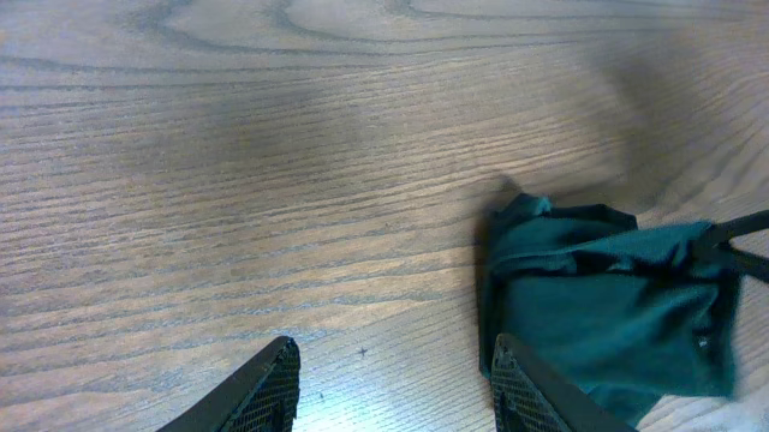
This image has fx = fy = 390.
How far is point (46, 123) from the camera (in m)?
0.246
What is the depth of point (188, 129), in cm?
26.8
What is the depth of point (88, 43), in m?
0.264
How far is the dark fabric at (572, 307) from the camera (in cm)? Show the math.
Actual size ≈ 18.2 cm
Opposite edges: (480, 293), (729, 333)
Apparent size = √((729 - 480)² + (333 - 293)²) = 252 px
Depth = focal length · actual size / apparent size = 390 · 18.2 / 252 = 28.2 cm
